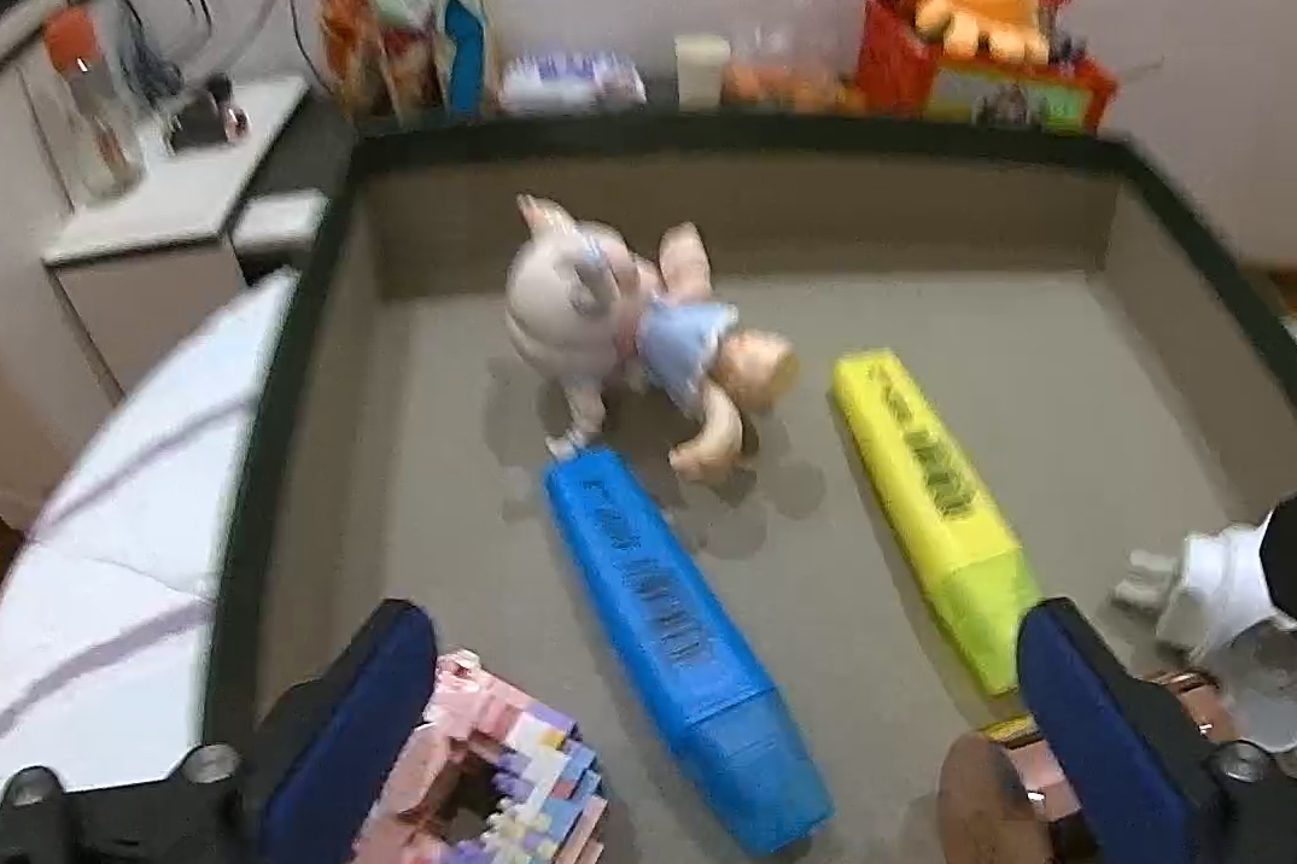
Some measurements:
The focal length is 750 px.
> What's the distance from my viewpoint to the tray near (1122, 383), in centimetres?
23.8 cm
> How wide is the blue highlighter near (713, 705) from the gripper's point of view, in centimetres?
2.5 cm
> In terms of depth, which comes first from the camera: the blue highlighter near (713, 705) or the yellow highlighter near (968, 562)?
The blue highlighter
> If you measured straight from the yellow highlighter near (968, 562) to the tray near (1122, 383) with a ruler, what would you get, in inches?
4.7 in
